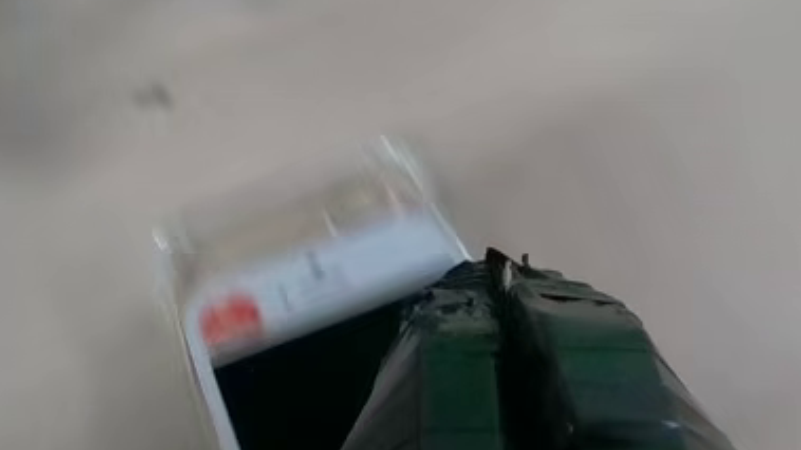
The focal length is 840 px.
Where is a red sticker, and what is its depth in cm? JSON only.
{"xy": [233, 320], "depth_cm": 16.5}
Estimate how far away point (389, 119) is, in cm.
19.2
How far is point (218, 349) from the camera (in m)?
0.160
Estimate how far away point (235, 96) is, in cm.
19.6
